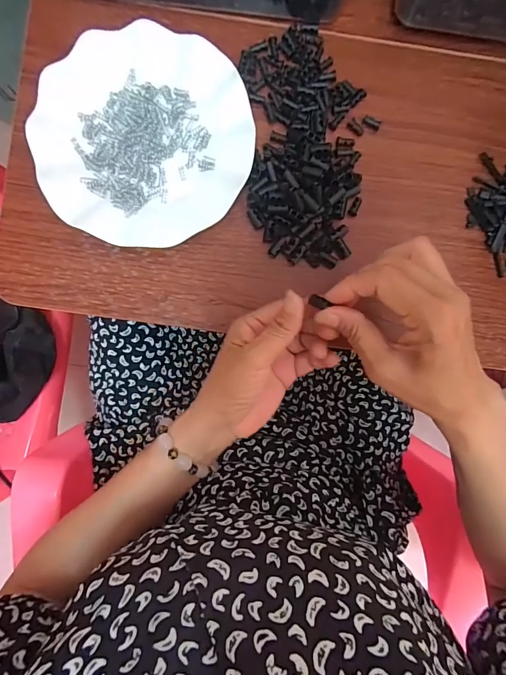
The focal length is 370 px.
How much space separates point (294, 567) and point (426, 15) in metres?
0.442

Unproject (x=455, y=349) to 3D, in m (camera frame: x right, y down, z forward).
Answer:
(0.124, 0.008, 0.230)

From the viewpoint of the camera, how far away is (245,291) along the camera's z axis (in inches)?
13.83

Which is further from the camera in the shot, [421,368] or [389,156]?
[389,156]

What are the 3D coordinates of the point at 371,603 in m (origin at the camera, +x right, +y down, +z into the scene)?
(0.066, 0.147, 0.207)

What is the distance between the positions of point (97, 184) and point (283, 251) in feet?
0.574

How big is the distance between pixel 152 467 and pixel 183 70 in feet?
1.114

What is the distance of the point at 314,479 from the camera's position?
383 millimetres

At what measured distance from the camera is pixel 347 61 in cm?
34.6

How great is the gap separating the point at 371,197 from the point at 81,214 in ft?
0.856

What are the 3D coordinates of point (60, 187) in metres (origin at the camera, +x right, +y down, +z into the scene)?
(-0.165, -0.128, 0.320)

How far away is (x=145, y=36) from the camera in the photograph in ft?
1.057

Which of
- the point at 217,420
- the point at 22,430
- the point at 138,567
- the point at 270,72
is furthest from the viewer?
the point at 22,430

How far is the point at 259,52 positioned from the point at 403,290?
10.75 inches

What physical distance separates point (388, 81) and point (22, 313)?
514mm

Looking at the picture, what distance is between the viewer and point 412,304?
0.742ft

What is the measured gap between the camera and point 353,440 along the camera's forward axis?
0.450 m

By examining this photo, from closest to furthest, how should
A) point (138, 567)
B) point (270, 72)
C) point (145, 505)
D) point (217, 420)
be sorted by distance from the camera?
point (138, 567)
point (217, 420)
point (145, 505)
point (270, 72)

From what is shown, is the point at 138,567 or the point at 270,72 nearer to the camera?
the point at 138,567

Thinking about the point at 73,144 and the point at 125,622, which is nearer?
the point at 125,622

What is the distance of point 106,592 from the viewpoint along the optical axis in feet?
0.709

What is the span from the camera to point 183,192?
0.339 metres

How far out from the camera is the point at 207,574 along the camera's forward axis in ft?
0.689
